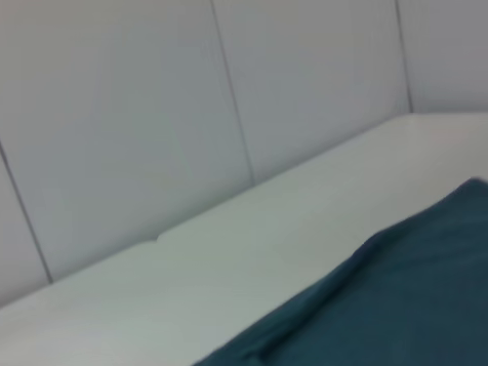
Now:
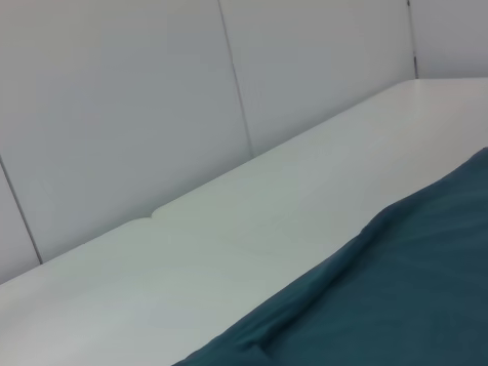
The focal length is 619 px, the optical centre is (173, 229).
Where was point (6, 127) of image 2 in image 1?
[21, 152]
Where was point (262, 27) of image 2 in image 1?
[264, 63]
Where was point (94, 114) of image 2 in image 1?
[104, 141]
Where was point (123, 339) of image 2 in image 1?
[129, 351]
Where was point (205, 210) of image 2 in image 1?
[207, 234]
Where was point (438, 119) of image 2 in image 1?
[430, 152]
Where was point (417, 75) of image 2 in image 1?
[412, 109]
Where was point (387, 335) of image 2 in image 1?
[375, 347]
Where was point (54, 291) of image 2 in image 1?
[63, 308]
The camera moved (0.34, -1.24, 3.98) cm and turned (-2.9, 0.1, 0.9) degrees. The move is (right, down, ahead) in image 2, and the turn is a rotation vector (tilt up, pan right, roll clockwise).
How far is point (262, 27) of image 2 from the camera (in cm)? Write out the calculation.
Match in image 1: (264, 63)
Lens distortion: small
Without the rotation = (264, 63) rotated by (2.9, -0.1, -0.9) degrees = (261, 28)
Shift in x = 261 - 262 = -1 px, too small to triangulate
Depth ~ 96.9 cm
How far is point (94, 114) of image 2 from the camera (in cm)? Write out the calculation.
Match in image 1: (104, 141)
Lens distortion: small
Without the rotation = (104, 141) rotated by (2.9, -0.1, -0.9) degrees = (101, 110)
Shift in x = 101 - 94 = 7 px, too small to triangulate
Depth ~ 84.9 cm
